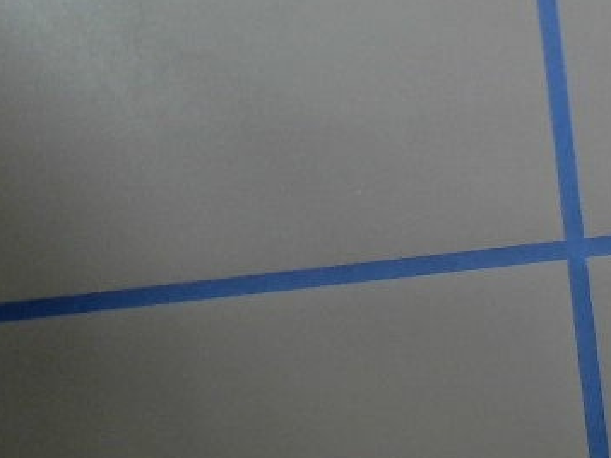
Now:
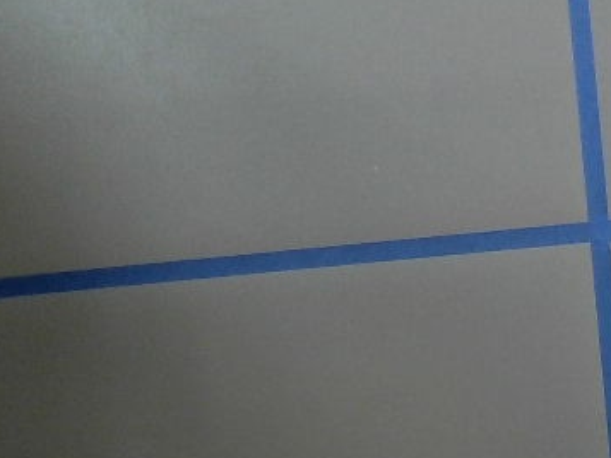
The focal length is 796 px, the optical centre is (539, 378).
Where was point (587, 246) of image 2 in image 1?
[564, 263]
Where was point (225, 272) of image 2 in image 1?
[215, 295]
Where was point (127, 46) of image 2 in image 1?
[120, 80]
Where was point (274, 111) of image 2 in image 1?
[262, 140]
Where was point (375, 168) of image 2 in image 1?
[359, 192]
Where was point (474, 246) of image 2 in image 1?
[456, 266]
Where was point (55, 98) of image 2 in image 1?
[51, 130]
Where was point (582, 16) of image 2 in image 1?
[556, 43]
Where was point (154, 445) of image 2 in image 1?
out of view
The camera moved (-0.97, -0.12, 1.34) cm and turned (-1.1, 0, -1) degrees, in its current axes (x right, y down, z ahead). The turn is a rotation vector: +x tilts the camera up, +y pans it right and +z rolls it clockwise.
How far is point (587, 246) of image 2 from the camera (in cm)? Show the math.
In image 1: (564, 263)
Lens distortion: small
Corrected for the turn = (564, 263) rotated by (1.1, 0, 1) degrees = (566, 248)
Shift in x = 566 − 587 = -21 px
Pixels from centre = 566 − 539 = 27 px
Depth = (focal length × move right − pixels from centre × move ahead) ÷ shift = (796 × (-0.97) − 27 × 1.34) ÷ (-21) = (-772.12 − 36.18) ÷ (-21) = -808.3 ÷ (-21) = 38.5 cm
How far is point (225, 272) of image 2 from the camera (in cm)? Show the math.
In image 1: (215, 295)
Lens distortion: small
Corrected for the turn = (215, 295) rotated by (1.1, 0, 1) degrees = (216, 274)
Shift in x = 216 − 225 = -9 px, too small to triangulate
Estimated depth ≈ 38.3 cm
